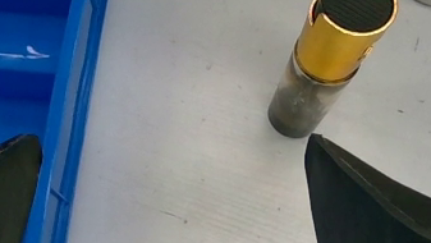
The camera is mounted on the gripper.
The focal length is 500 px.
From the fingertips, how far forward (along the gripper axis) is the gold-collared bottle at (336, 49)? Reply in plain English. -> The approach depth from the fingertips to the gold-collared bottle at (336, 49) is about 10.9cm.
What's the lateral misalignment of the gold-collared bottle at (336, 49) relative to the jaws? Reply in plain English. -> I need to move sideways to line up with the gold-collared bottle at (336, 49), and the move is 8.4cm to the right.
